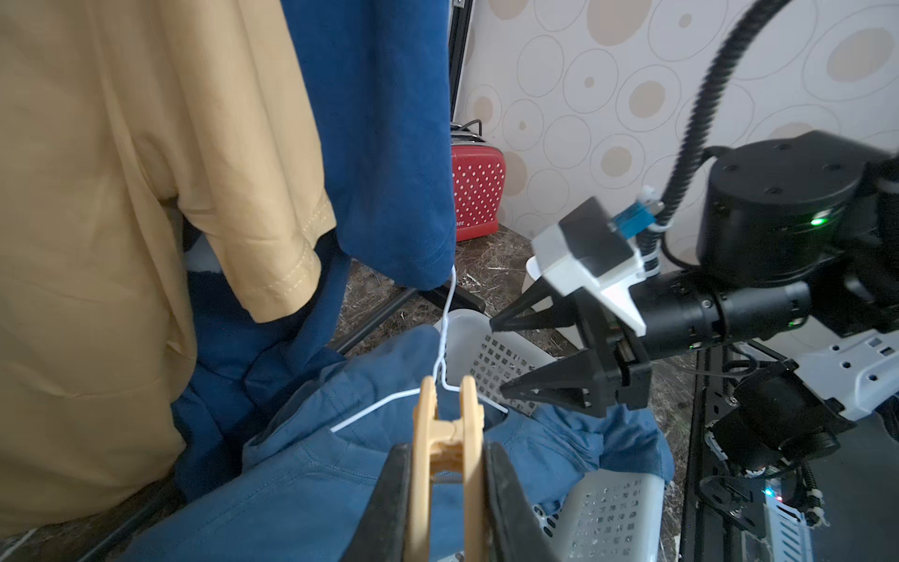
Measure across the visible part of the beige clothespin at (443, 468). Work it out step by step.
Real size ≈ 1.9 cm
Endpoints: (411, 468), (482, 468)
Size in the image = 482 - 411 = 71 px
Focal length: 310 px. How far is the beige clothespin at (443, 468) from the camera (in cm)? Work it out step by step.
Distance = focal length * real size / size in the image = 310 * 1.9 / 71 = 8.3 cm
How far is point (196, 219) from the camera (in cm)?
14.5
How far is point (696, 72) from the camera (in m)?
0.54
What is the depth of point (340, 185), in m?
0.18
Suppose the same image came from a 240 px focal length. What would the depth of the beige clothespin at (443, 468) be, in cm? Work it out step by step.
Distance = focal length * real size / size in the image = 240 * 1.9 / 71 = 6.4 cm
